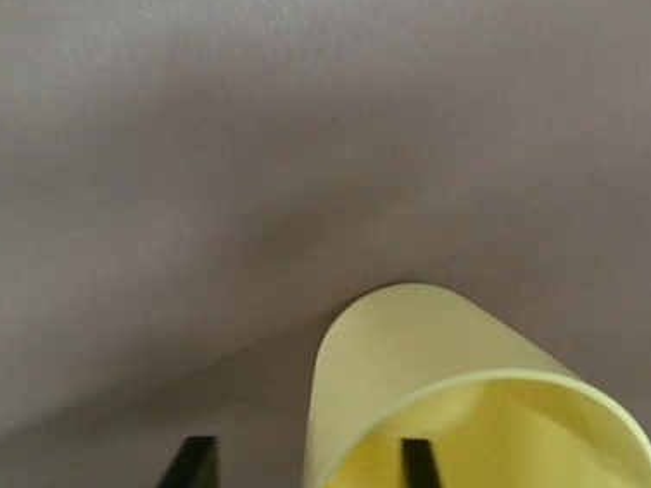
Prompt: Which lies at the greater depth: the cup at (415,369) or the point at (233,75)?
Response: the point at (233,75)

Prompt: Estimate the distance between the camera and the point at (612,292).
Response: 21.3 centimetres

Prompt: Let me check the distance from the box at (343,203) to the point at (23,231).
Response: not in the image

